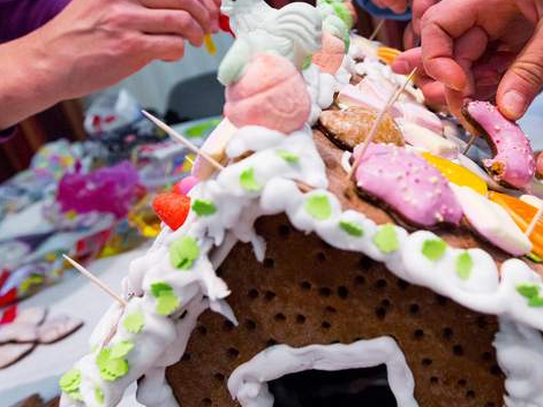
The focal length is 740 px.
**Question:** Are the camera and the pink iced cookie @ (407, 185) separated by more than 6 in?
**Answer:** yes

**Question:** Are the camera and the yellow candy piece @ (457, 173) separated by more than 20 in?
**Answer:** no

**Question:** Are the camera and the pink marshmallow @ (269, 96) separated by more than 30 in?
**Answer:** no

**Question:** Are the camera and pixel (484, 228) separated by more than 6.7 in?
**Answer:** yes

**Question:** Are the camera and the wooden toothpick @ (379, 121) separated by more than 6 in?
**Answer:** yes

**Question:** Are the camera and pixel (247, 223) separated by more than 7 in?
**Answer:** yes

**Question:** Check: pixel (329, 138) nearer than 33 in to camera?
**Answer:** yes

